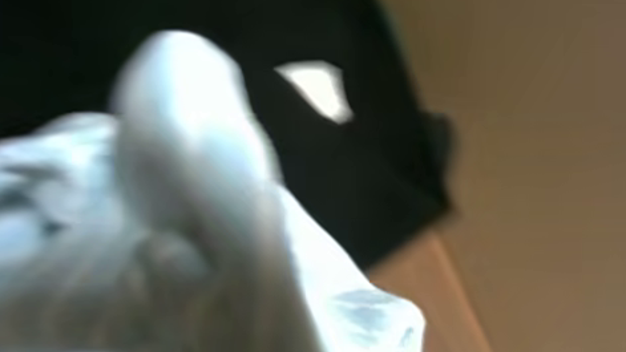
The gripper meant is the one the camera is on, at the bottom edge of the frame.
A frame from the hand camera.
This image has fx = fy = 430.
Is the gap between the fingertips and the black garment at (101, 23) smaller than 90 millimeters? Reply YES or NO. NO
